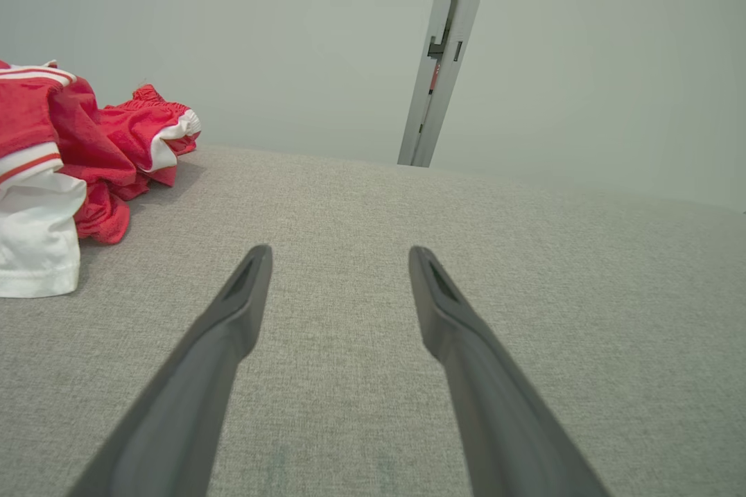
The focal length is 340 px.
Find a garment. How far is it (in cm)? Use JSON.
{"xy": [44, 158], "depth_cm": 19.3}
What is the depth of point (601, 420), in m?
0.185
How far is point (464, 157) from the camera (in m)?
0.751
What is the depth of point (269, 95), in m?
0.660
